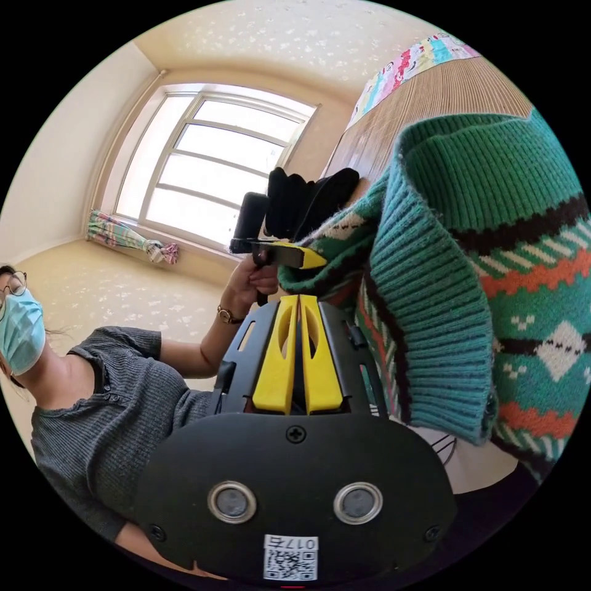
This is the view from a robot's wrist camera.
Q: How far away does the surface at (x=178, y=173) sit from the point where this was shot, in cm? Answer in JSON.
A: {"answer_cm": 123.0}
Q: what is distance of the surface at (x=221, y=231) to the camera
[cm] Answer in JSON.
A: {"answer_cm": 153.2}
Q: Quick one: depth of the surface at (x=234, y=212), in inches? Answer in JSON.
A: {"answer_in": 58.3}
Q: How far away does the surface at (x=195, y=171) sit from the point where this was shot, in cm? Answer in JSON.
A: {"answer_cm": 125.6}
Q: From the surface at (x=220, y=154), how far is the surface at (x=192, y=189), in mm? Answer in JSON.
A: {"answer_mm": 445}
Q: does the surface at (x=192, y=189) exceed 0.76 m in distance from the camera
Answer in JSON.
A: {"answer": true}
